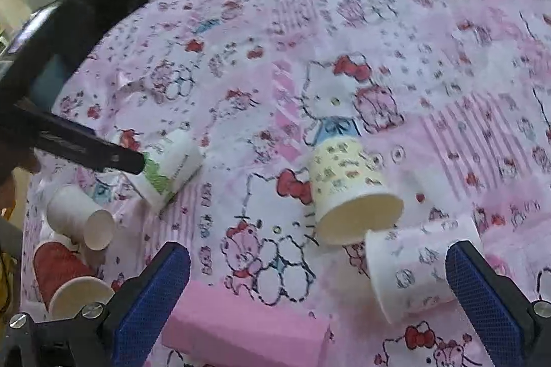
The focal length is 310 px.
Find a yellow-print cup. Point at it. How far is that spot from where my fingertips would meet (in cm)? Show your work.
Where the fingertips would meet: at (319, 241), depth ≈ 12.9 cm
Yellow-print cup: at (353, 199), depth ≈ 20.9 cm
Ahead = object depth - fingertip depth = 20.9 - 12.9 = 8.0 cm
Right of the fingertips ≈ 2.4 cm
Down from the fingertips ≈ -0.7 cm
Total distance = √(ahead² + right² + down²) = √(8.0² + 2.4² + (-0.7)²) = 8.4 cm
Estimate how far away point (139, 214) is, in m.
0.323
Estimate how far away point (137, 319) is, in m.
0.068
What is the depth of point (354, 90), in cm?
34.2
